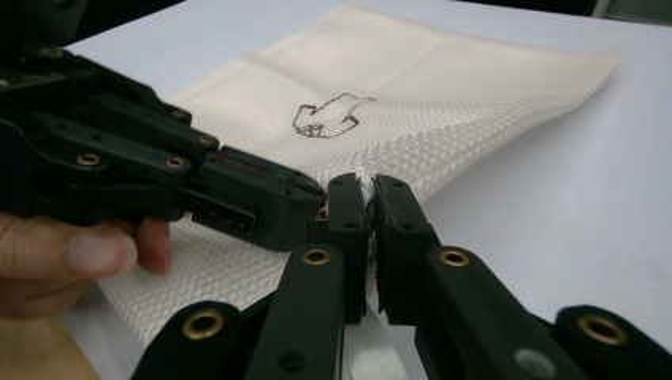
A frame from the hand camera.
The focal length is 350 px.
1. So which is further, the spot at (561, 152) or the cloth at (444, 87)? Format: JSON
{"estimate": "cloth at (444, 87)"}
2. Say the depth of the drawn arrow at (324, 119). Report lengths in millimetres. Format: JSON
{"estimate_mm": 274}
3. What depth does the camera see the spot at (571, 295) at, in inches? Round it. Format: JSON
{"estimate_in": 6}
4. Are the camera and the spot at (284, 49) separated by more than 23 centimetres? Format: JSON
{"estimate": true}
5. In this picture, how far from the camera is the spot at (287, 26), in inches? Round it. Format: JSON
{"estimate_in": 16}
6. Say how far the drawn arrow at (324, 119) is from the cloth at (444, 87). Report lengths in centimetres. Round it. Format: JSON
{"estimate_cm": 11}
